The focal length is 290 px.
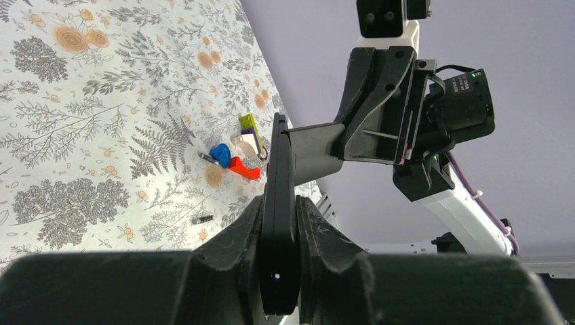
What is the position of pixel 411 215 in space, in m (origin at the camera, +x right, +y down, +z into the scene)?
(0.362, 0.148, 0.855)

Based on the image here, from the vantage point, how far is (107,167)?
1.403 feet

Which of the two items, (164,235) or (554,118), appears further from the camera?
(554,118)

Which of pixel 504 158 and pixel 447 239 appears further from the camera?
pixel 504 158

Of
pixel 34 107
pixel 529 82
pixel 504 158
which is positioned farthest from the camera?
pixel 504 158

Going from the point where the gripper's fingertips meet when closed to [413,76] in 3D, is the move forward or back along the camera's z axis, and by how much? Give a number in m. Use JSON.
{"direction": "forward", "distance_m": 0.111}

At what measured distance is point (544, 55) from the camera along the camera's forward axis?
0.594 meters

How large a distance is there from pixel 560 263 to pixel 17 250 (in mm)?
1056

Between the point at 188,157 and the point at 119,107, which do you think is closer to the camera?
the point at 119,107

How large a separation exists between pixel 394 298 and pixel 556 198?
89.6 cm

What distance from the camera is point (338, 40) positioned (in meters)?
0.767

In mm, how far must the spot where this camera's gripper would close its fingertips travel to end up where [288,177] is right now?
28

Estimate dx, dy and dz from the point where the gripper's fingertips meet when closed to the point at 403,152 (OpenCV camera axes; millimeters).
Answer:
(103, -30, 105)

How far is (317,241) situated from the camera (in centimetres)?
8.6

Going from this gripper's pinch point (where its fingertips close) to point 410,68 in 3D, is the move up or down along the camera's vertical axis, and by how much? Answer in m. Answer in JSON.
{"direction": "up", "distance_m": 0.101}

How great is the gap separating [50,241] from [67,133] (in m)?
0.145

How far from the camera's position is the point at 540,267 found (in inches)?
28.29

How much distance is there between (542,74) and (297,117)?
58.8 centimetres

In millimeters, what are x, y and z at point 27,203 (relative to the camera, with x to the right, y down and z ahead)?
(-313, 45, 345)

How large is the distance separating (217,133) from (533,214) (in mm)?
784

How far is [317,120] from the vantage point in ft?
2.877

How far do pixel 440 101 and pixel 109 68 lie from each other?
0.485m

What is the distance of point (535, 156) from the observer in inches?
26.15

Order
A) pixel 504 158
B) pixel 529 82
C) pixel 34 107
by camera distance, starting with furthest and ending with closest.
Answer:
pixel 504 158
pixel 529 82
pixel 34 107

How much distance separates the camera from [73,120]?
0.405 meters

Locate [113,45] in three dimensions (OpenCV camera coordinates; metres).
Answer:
(-0.291, -0.201, 0.479)

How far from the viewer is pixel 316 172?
20.6 centimetres
